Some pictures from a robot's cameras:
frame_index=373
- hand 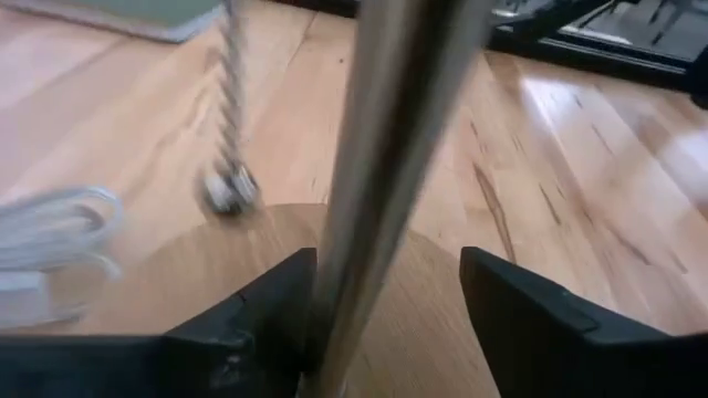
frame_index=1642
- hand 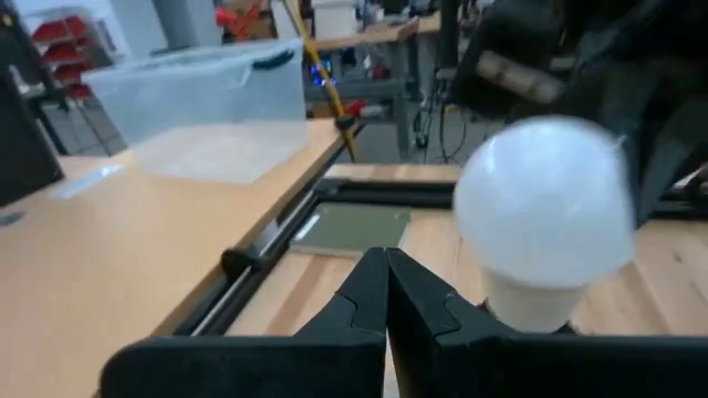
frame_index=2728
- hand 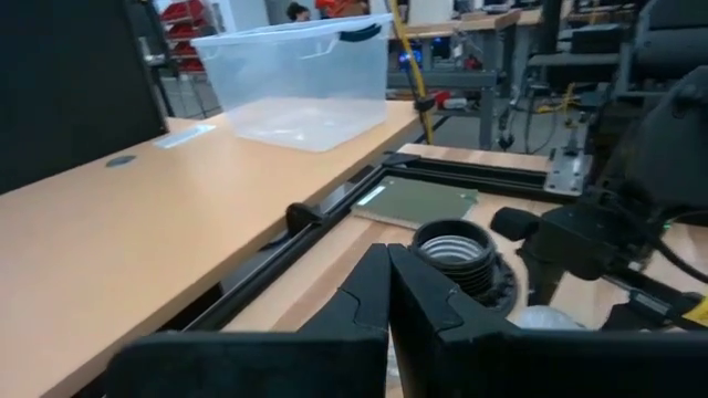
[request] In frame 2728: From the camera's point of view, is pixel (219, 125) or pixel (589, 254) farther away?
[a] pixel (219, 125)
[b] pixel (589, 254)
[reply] a
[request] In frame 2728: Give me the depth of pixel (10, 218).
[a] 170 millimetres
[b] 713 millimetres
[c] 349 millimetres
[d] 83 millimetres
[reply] b
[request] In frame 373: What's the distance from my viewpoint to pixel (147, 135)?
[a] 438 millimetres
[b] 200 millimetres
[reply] b
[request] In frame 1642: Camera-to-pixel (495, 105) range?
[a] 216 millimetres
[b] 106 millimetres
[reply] a
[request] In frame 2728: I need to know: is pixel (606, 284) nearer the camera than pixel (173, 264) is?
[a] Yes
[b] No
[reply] a
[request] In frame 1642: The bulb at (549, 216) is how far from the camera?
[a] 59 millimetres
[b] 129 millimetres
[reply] b
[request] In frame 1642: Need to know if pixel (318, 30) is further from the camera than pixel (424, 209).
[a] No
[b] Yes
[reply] b
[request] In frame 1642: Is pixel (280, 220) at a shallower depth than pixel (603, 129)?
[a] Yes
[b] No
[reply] b
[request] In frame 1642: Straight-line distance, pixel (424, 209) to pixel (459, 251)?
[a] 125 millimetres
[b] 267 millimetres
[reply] a
